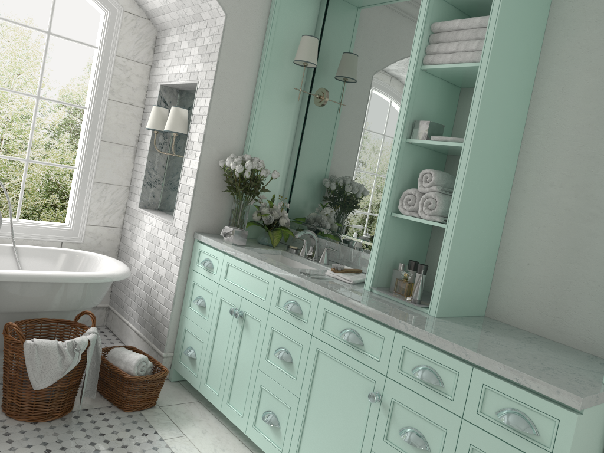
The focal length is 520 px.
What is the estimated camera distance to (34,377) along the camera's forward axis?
2922 millimetres

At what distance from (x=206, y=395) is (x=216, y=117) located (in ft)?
6.43

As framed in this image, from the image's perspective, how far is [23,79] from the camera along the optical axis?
8605mm

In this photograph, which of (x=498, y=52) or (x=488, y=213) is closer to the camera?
(x=498, y=52)

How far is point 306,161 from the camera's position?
414 centimetres

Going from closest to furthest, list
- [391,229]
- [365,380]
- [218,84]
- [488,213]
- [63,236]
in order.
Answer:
[365,380]
[488,213]
[391,229]
[218,84]
[63,236]

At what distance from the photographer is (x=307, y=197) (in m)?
4.08

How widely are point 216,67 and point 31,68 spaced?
631 cm

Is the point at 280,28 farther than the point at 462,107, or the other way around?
the point at 280,28

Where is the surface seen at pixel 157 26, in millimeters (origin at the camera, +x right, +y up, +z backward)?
(-1288, 1586, -4649)

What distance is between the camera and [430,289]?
10.2 ft

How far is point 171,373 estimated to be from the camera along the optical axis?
3.94m

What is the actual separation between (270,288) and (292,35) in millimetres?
2084

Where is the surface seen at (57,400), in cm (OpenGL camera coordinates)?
(-144, -115, -308)

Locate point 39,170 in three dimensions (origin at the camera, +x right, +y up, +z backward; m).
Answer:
(-4.51, 0.58, -8.96)

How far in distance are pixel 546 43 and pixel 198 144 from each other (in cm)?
237

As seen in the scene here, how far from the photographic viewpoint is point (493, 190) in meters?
2.69

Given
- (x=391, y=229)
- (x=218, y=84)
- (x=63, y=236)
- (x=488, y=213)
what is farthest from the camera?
(x=63, y=236)

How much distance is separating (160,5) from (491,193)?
3.13 m

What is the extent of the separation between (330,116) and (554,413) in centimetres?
267

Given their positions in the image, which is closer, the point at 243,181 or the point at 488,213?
the point at 488,213

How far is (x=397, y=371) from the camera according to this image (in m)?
2.34

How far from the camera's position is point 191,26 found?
419 cm
